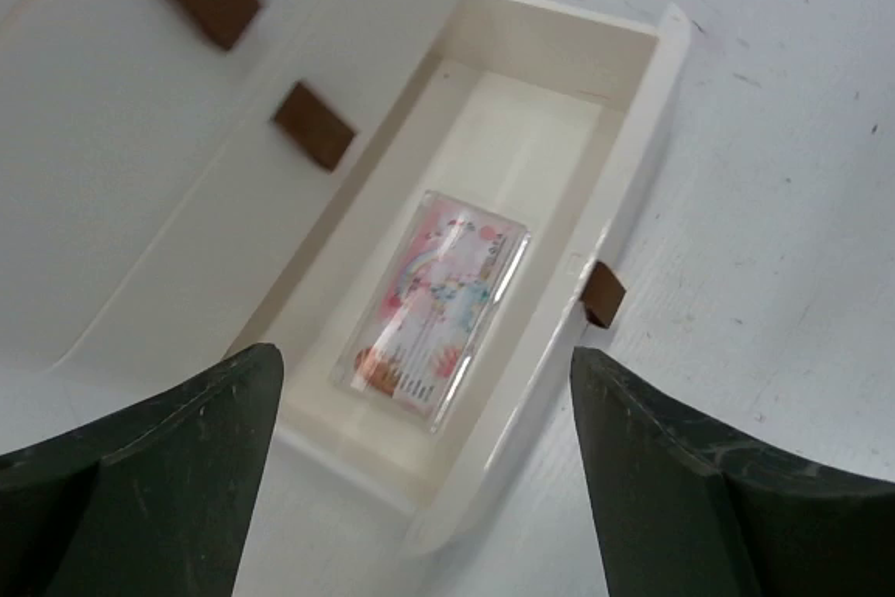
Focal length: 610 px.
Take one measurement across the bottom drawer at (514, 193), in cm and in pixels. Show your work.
Actual span ~ 23.9 cm
Edge pixels: (332, 469), (629, 21)
Span in the image = sqrt((629 - 332)**2 + (469 - 21)**2) = 538 px
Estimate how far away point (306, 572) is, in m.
0.315
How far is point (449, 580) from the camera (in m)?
0.300
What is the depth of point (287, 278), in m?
0.362
